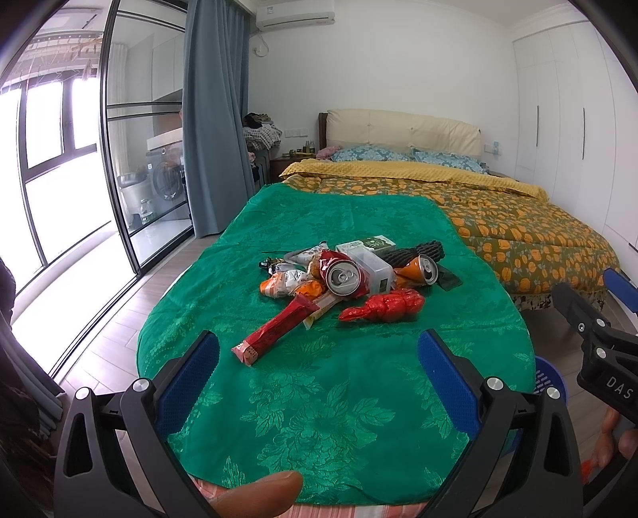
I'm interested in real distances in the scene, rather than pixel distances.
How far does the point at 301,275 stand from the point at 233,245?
26.1 cm

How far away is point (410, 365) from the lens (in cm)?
27.0

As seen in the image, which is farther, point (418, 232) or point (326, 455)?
point (418, 232)

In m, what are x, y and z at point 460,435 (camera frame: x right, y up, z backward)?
(0.148, -0.176, -0.177)

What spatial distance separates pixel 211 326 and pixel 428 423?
323 millimetres

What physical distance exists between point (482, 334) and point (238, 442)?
1.164 feet

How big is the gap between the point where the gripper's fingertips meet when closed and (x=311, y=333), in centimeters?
20.8

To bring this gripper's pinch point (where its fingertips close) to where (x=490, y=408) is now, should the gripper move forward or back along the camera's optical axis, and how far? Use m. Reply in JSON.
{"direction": "back", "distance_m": 0.079}

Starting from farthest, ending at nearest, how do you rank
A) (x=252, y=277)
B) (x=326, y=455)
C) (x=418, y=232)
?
1. (x=418, y=232)
2. (x=252, y=277)
3. (x=326, y=455)

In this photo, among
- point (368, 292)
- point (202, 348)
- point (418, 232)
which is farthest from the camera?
point (418, 232)

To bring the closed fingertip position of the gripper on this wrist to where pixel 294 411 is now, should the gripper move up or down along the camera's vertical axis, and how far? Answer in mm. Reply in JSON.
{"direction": "down", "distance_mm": 118}

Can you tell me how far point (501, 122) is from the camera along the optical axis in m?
1.816

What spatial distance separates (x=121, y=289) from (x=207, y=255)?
51.68 inches

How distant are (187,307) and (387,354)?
1.079 feet

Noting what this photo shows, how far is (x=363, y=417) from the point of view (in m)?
0.216

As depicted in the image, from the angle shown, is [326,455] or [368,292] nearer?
[326,455]

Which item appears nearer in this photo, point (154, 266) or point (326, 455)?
point (326, 455)

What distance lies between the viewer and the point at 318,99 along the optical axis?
2170 mm

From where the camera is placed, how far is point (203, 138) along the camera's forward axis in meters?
1.498

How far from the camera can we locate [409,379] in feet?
0.829

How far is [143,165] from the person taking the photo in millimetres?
2141

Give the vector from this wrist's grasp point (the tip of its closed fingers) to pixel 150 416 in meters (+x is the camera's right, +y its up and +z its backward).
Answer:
(-0.053, -0.012, 0.078)

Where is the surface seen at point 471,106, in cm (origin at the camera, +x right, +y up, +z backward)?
(166.4, 175.6, -183.1)

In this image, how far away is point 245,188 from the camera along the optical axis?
205.6 centimetres

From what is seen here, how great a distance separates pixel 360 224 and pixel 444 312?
378 millimetres

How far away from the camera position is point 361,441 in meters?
0.193

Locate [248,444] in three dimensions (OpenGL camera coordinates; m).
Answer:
(-0.070, -0.176, -0.189)
